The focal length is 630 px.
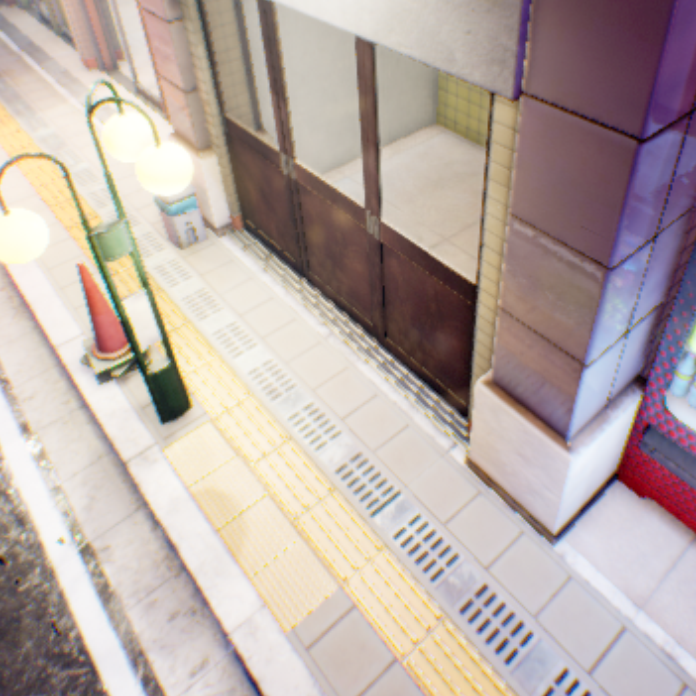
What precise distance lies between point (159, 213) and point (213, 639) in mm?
4092

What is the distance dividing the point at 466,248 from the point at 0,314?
4234 mm

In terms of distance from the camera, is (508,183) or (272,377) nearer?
(508,183)

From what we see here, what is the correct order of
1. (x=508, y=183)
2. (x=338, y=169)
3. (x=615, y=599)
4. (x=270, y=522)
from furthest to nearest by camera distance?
(x=338, y=169) > (x=270, y=522) > (x=615, y=599) > (x=508, y=183)

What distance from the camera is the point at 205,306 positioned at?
5.52m

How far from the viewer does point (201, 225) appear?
5989 mm

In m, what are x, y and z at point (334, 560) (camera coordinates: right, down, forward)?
(-0.06, 1.18, 3.98)

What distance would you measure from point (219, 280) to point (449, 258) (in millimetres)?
2079

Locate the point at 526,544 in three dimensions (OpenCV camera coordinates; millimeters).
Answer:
(1067, 1116, 3944)

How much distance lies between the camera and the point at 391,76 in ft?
21.4

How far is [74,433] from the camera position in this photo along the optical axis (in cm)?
499

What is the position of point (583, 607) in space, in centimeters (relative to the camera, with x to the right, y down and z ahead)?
(130, 137, 369)

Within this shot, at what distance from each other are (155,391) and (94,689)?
1.62 metres

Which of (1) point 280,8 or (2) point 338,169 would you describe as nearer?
(1) point 280,8

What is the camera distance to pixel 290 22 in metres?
5.42

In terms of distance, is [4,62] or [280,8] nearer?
[280,8]

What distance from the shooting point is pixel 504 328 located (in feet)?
10.7

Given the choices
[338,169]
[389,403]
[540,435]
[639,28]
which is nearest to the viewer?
[639,28]

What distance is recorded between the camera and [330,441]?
4.53m

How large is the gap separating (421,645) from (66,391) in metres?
3.28

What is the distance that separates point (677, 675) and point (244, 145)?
4534mm

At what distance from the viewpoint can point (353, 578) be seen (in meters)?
3.91

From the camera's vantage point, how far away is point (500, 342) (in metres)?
3.35
